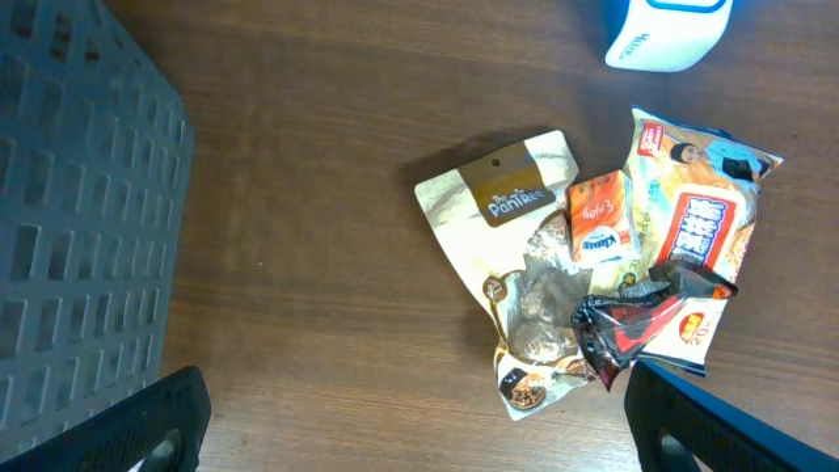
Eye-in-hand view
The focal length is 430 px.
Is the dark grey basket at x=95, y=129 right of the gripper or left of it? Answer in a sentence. The dark grey basket at x=95, y=129 is positioned to the gripper's left.
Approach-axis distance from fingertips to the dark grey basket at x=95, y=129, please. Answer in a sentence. The dark grey basket at x=95, y=129 lies ahead of the gripper tips, along the gripper axis, by 0.182 meters.
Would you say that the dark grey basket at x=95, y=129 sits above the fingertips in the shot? Yes.
